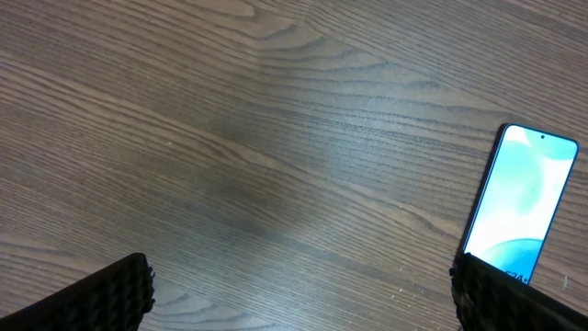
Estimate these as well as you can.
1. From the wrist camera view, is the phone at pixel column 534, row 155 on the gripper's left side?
no
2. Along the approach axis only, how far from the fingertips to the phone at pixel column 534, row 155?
That'd be 18.8 cm.
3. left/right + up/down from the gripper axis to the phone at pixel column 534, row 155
Shift 22.9 cm right and 4.3 cm down.
